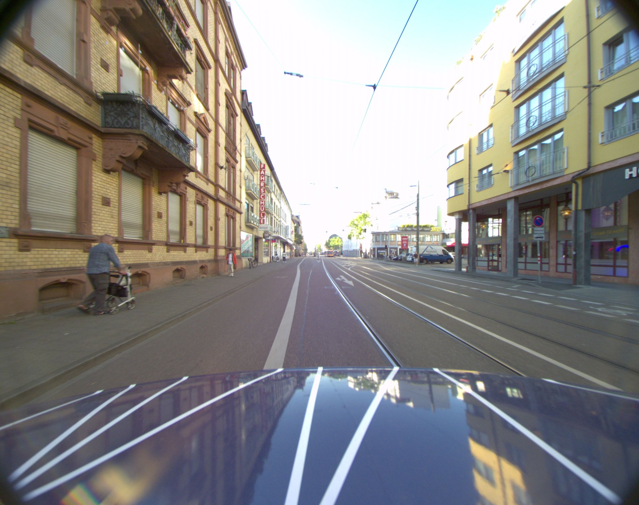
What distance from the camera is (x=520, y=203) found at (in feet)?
45.1

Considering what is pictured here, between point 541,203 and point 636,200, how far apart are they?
4.66 meters

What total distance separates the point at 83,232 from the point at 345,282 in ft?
35.2

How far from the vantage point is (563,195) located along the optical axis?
43.0ft

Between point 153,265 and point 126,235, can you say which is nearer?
point 126,235

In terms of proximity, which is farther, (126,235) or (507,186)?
(507,186)

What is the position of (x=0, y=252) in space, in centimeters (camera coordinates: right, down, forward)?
(-587, -5, 411)

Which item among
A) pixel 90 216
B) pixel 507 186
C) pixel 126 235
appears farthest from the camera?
pixel 507 186

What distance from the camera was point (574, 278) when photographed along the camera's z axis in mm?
10434

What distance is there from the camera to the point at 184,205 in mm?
10096

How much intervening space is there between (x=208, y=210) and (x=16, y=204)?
27.3ft

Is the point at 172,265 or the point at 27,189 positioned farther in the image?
the point at 172,265

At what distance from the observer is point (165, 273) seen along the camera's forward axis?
8629 mm

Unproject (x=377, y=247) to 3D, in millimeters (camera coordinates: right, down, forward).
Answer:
(13553, -1690, 53294)

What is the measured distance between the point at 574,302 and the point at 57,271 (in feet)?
51.4

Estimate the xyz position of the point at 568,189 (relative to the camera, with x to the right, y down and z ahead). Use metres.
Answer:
(13.12, -3.45, 11.90)

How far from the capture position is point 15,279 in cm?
431

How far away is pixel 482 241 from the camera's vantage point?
19814mm

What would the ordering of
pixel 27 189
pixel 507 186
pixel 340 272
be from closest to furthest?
1. pixel 27 189
2. pixel 507 186
3. pixel 340 272

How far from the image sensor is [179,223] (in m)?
9.94

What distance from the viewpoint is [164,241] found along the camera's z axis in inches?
345

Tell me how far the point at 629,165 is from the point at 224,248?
19.2 metres

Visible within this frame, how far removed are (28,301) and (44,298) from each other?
0.52 metres
